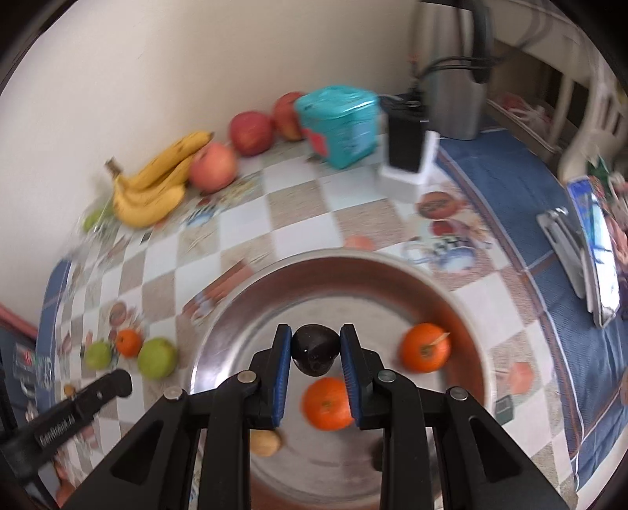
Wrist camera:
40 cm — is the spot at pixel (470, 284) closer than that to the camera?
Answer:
Yep.
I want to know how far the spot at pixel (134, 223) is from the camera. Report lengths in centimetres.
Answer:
31.5
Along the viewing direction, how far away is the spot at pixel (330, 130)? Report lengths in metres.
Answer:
0.231
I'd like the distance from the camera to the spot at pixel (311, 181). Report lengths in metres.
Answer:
0.282
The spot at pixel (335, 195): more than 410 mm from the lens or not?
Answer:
Nope.
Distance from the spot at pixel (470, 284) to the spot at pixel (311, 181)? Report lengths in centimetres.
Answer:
21.3
